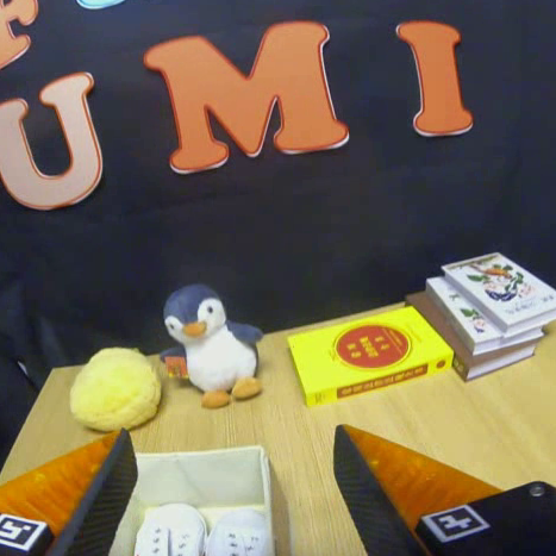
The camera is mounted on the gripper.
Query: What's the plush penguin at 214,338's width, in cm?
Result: About 12.2 centimeters.
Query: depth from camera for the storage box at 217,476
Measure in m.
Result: About 0.366 meters.
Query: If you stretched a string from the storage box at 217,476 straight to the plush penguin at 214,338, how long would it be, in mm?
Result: About 280 millimeters.
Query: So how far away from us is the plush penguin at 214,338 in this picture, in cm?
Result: About 61.3 centimeters.
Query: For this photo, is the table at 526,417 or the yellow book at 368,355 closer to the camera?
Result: The table.
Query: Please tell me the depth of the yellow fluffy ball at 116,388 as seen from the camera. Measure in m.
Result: About 0.571 meters.
